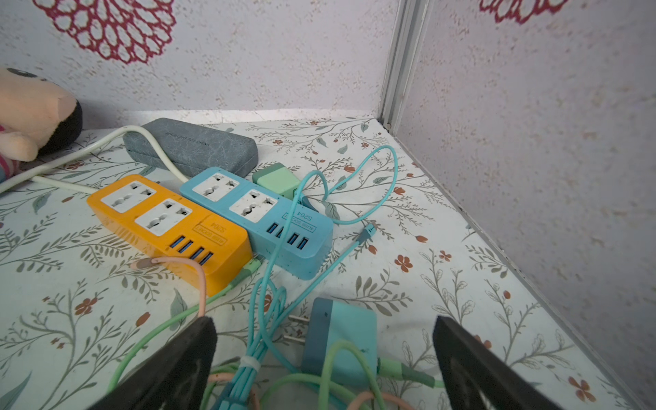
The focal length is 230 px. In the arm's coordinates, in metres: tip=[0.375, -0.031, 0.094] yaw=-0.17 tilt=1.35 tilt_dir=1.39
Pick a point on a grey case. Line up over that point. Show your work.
Grey case: pixel (191, 147)
Spot straight below the gripper: (321, 390)
Offset right in the picture ≈ -0.171 m
Offset up in the picture ≈ 0.223 m
Picture right, in the arm's axes = (cos(yaw), sin(yaw)) = (cos(-0.17), sin(-0.17)) = (0.986, -0.169)
Picture up, in the arm's axes = (-sin(yaw), cos(yaw)) = (0.169, 0.986)
Move = offset right · picture right + offset up · picture up = -0.171 · (0.986, -0.169) + 0.223 · (0.169, 0.986) = (-0.131, 0.249) m
Target = tip + move = (0.375, -0.031) + (-0.131, 0.249) = (0.244, 0.218) m
Length of the move = √((-0.131)² + 0.249²) = 0.281 m
Already lined up (within 0.02 m)? 0.281 ≥ 0.02, so no
